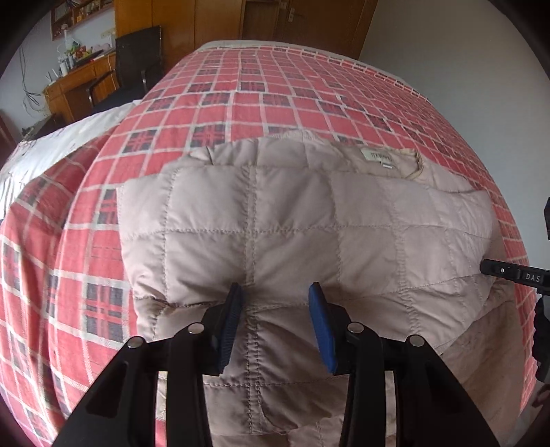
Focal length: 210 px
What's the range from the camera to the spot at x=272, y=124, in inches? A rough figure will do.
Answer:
10 inches
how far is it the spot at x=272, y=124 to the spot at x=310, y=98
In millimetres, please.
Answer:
133 millimetres
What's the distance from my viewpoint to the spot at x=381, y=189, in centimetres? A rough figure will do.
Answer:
18 centimetres
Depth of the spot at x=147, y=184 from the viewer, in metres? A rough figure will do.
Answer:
0.14 metres
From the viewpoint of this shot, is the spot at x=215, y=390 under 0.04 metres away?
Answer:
no
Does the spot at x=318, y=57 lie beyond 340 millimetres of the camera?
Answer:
yes
